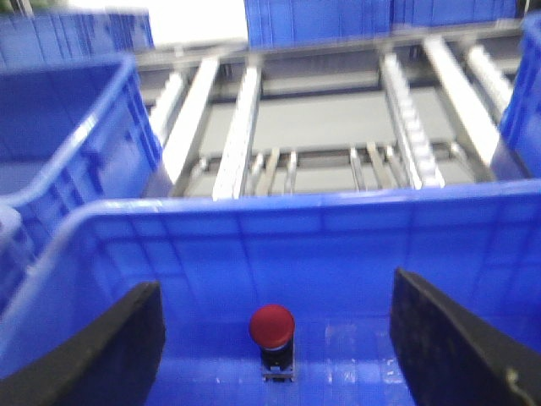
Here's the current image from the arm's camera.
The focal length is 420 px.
Operator: Where should a robot be, right or left of the blue box at (79, 144), to push it away from the side edge of the picture it's nearest?
Robot: Left.
Operator: Which side of the blue box at (79, 144) do I nudge, left or right, so it ends up closer to the middle of the image?
Robot: Left.
